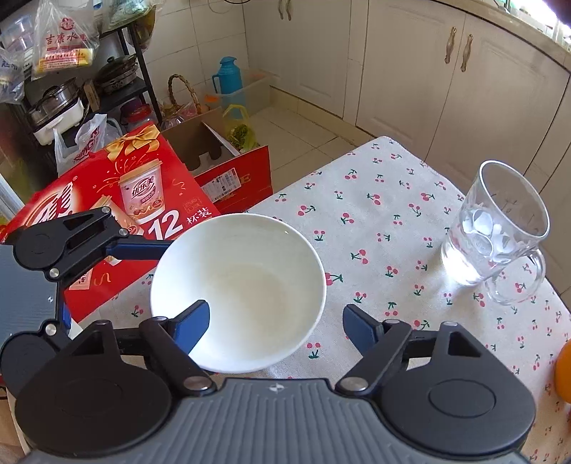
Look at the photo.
Which of the two, the point at (81, 258) or the red carton at (118, 200), is further from the camera?
A: the point at (81, 258)
B: the red carton at (118, 200)
=> B: the red carton at (118, 200)
depth from camera for the point at (190, 136)
A: 796 mm
B: 508 mm
=> A: 796 mm
please estimate depth for the point at (483, 281)
A: 130 mm
B: 318 mm
C: 203 mm
=> C: 203 mm
